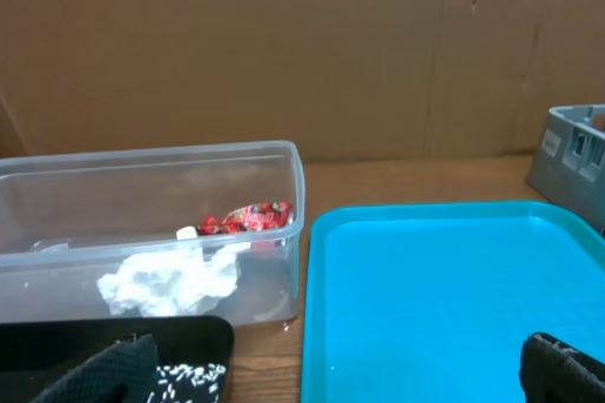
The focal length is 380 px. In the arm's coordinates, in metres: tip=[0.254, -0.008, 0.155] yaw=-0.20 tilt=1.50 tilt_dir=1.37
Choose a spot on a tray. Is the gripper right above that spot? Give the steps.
Tray: at (442, 280)
Spot straight below the gripper: below the image
Offset right in the image ≈ 0.097 m
Offset up in the image ≈ 0.219 m
Image right, in the arm's axes = (cos(yaw), sin(yaw)) = (cos(-0.20), sin(-0.20)) = (0.980, -0.199)
Image up, in the arm's axes = (-sin(yaw), cos(yaw)) = (0.199, 0.980)
Move = offset right × image right + offset up × image up = 0.097 × (0.980, -0.199) + 0.219 × (0.199, 0.980) = (0.139, 0.195) m
Goal = tip + move = (0.254, -0.008) + (0.139, 0.195) = (0.393, 0.187) m
Length of the move = √(0.139² + 0.195²) = 0.239 m
Lined up (within 0.02 m)? 0.239 ≥ 0.02, so no
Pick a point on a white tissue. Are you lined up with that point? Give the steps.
White tissue: at (166, 282)
Spot straight below the gripper: below the image
Offset right in the image ≈ -0.129 m
Offset up in the image ≈ 0.151 m
Image right, in the arm's axes = (cos(yaw), sin(yaw)) = (cos(-0.20), sin(-0.20)) = (0.980, -0.199)
Image up, in the arm's axes = (-sin(yaw), cos(yaw)) = (0.199, 0.980)
Move = offset right × image right + offset up × image up = -0.129 × (0.980, -0.199) + 0.151 × (0.199, 0.980) = (-0.096, 0.174) m
Goal = tip + move = (0.254, -0.008) + (-0.096, 0.174) = (0.158, 0.166) m
Length of the move = √((-0.096)² + 0.174²) = 0.199 m
Lined up (within 0.02 m)? 0.199 ≥ 0.02, so no
